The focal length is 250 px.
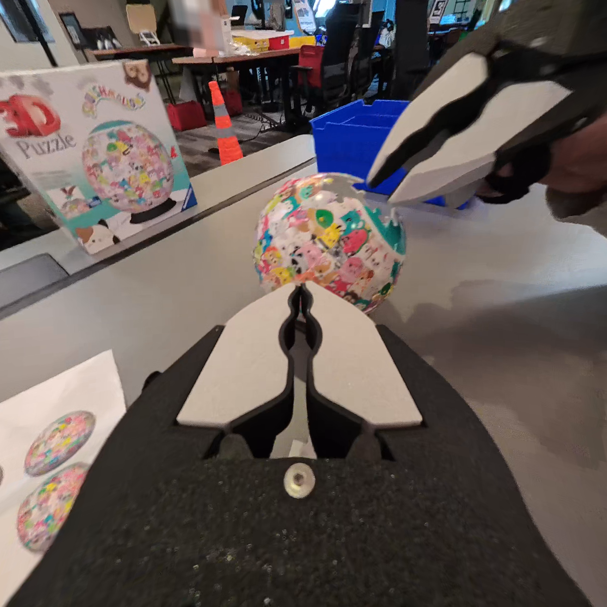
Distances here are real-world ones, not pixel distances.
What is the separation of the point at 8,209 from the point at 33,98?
5.919 feet

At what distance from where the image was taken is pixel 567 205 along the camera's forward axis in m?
0.221

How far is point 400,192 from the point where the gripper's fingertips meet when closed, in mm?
85

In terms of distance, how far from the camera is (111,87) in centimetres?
31.1

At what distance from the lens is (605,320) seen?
24.3 cm

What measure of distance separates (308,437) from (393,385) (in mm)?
135

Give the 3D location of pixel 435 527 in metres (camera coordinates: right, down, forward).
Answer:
(0.022, 0.038, 0.043)

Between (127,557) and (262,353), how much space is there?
5.1cm

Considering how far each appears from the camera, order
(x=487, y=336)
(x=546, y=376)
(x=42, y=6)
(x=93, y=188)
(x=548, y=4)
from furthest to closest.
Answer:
(x=42, y=6) → (x=93, y=188) → (x=487, y=336) → (x=546, y=376) → (x=548, y=4)

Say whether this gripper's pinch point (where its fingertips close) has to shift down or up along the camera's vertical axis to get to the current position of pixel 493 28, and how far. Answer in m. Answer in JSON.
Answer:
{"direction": "up", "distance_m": 0.154}

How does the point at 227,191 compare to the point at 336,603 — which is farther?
the point at 227,191

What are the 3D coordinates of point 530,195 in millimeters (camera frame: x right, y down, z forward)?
(375, -179, 421)

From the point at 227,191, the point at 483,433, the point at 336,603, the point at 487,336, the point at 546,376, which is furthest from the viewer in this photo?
the point at 227,191

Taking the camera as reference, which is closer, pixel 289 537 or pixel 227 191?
pixel 289 537

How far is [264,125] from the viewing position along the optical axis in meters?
3.465

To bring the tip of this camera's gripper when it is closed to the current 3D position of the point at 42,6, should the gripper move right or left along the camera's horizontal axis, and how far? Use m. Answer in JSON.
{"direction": "left", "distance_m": 3.942}

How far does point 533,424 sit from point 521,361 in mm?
55

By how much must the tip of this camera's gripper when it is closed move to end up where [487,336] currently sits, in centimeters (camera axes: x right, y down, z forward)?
(17.3, 4.1, 9.4)

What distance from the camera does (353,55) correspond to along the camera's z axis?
2502 mm

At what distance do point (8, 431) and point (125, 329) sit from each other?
10.8 cm

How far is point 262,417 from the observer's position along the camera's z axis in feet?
0.217

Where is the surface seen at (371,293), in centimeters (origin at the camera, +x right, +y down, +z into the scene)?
(4.9, -0.7, 18.2)

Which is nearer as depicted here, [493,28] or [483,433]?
[483,433]

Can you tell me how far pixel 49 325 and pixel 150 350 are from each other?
132 mm

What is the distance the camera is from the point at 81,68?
28.5 centimetres

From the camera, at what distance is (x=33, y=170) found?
0.940ft

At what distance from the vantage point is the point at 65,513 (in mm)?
159
